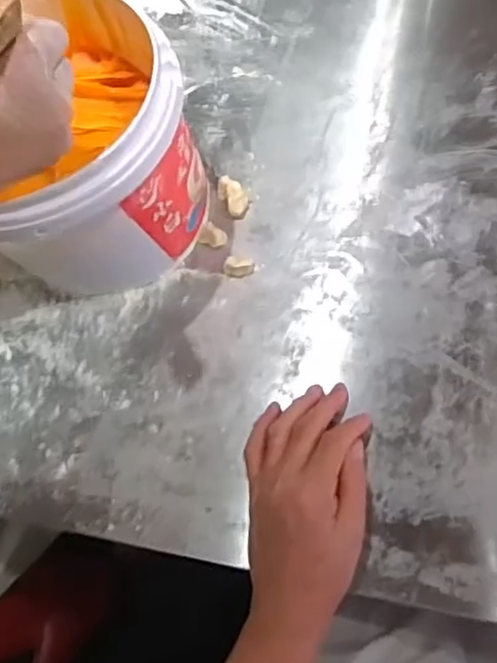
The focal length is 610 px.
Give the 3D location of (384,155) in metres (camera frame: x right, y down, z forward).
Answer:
(0.135, -0.174, 0.578)

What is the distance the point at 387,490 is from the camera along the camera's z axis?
496mm

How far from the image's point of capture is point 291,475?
1.492 ft

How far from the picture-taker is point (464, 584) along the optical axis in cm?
47.2

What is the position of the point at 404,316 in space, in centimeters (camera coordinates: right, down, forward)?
(13.8, -1.4, 52.8)

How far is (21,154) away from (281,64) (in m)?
0.368

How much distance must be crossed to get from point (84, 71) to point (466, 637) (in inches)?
23.20

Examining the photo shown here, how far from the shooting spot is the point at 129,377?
1.849 ft

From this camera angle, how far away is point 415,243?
546 mm

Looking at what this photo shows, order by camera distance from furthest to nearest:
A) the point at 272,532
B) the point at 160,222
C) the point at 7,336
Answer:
the point at 7,336, the point at 160,222, the point at 272,532

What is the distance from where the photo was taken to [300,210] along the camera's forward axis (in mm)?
581

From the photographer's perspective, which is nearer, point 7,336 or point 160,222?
point 160,222

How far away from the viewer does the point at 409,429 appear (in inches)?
19.93

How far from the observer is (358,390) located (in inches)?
20.49

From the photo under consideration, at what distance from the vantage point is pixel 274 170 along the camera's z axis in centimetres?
59.9

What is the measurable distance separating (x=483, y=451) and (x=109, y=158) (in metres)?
0.359

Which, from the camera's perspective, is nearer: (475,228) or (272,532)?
(272,532)

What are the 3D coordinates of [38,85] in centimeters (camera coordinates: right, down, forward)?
(-10.9, -13.4, 33.9)

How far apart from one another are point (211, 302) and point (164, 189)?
0.399 feet

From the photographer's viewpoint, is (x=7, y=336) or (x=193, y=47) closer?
(x=7, y=336)

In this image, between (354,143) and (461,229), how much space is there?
5.59 inches

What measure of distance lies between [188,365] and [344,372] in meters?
0.132

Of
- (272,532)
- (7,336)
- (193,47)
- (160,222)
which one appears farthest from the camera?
(193,47)
